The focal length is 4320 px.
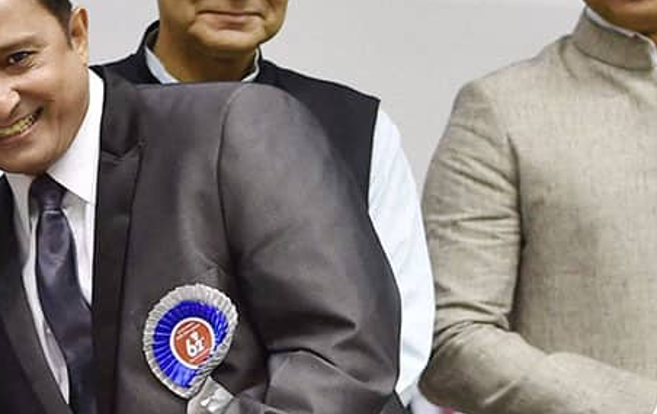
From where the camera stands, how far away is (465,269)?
6.11 metres

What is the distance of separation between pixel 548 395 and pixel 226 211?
4.46 ft

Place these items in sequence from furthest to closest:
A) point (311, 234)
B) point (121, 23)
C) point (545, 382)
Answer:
point (121, 23) → point (545, 382) → point (311, 234)

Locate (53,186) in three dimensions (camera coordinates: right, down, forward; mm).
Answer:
(-308, -23, 4818)

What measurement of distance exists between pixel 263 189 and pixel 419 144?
14.7 ft

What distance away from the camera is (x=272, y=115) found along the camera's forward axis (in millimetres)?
4679

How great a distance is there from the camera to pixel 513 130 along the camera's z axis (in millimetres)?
6200

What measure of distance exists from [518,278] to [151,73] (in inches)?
23.9

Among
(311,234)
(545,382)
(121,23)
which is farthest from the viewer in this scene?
(121,23)

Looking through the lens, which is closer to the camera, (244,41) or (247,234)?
(247,234)

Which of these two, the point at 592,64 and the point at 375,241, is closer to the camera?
the point at 375,241

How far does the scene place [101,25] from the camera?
8662 mm

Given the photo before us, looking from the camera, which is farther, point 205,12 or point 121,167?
point 205,12

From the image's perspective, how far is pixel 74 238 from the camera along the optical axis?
4.79 metres

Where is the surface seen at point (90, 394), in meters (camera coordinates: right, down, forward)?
(-0.26, 0.20, 4.70)

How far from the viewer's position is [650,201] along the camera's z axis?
609 centimetres

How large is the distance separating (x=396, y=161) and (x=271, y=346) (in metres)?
1.68

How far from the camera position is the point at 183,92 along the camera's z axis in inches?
189

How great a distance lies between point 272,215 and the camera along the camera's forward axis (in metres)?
4.55

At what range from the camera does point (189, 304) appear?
4.53 meters

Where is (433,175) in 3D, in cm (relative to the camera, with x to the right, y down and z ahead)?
(16, -5, 637)

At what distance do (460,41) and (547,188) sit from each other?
3042mm

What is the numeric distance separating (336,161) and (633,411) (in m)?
1.18
